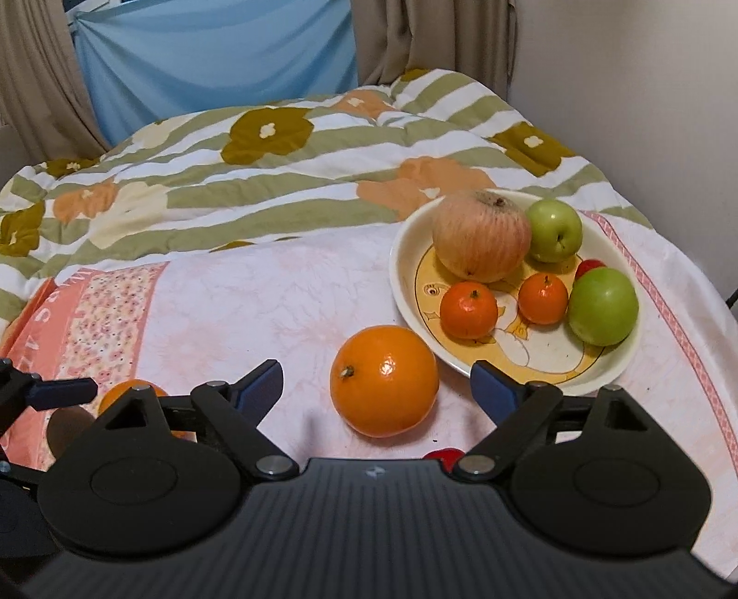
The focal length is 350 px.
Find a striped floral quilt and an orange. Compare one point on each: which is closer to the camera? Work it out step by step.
Striped floral quilt: at (286, 161), depth ~ 73.8 cm
Orange: at (383, 379), depth ~ 16.3 cm
Comparison: 16.3 < 73.8
Closer: orange
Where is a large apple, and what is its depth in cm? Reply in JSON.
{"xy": [479, 235], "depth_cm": 21.3}
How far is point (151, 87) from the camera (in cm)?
102.7
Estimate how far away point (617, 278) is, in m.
0.188
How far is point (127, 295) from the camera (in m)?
0.269
